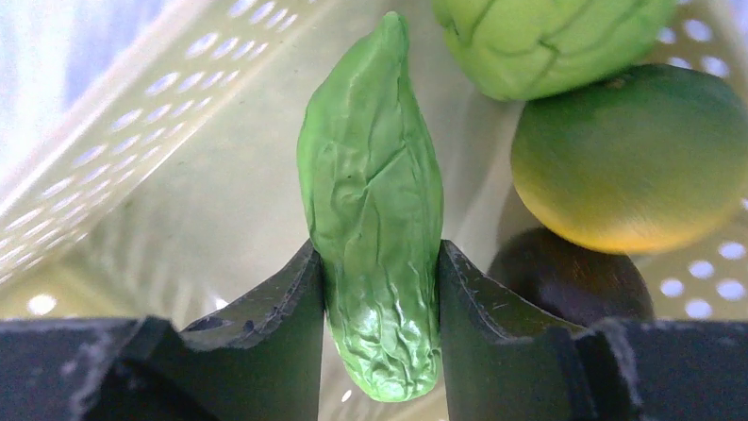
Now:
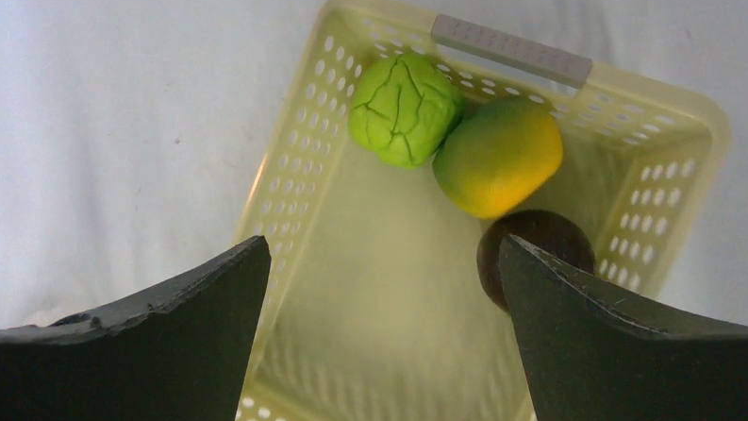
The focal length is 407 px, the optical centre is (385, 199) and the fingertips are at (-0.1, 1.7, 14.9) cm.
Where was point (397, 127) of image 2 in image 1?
[559, 35]
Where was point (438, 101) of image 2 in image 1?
[653, 26]
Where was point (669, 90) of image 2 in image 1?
out of view
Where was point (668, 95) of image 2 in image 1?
out of view
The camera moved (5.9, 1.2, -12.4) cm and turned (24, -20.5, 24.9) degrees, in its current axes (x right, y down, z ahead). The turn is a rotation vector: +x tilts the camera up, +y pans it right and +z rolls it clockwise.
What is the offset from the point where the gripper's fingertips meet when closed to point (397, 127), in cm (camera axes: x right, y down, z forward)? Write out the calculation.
Match in image 1: (559, 35)
Lens distortion: small
Without the rotation = (559, 35) rotated by (-24, 20.5, -24.9) degrees = (666, 102)
Parallax in x = 666 - 397 = 269 px
Pixels from centre = 666 - 385 = 281 px
Depth = (focal length · move right - pixels from centre · move ahead) / parallax = (407 · 5.9 - 281 · (-12.4)) / 269 = (2401.3 - (-3484.4)) / 269 = 5885.7 / 269 = 21.9 cm
Right of the camera = (x - centre x) · depth / focal length = (397 - 385) · 21.9 / 407 = 0.6 cm
Down from the camera = (y - centre y) · depth / focal length = (127 - 199) · 21.9 / 407 = -3.9 cm
From the fingertips = (right, down, depth) - fingertips = (0.6, -3.9, 21.9) - (-0.1, 1.7, 14.9) = (0.7, -5.6, 7.0) cm
Between the fingers? no
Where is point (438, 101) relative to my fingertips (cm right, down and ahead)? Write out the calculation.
Match in image 1: (653, 26)
Lens distortion: small
Without the rotation = (653, 26) rotated by (-24, 20.5, -24.9) degrees = (767, 39)
Parallax in x = 767 - 438 = 329 px
Pixels from centre = 767 - 385 = 382 px
Depth = (focal length · move right - pixels from centre · move ahead) / parallax = (407 · 5.9 - 382 · (-12.4)) / 329 = (2401.3 - (-4736.8)) / 329 = 7138.1 / 329 = 21.7 cm
Right of the camera = (x - centre x) · depth / focal length = (438 - 385) · 21.7 / 407 = 2.8 cm
Down from the camera = (y - centre y) · depth / focal length = (101 - 199) · 21.7 / 407 = -5.2 cm
From the fingertips = (right, down, depth) - fingertips = (2.8, -5.2, 21.7) - (-0.1, 1.7, 14.9) = (2.9, -6.9, 6.8) cm
Between the fingers? no
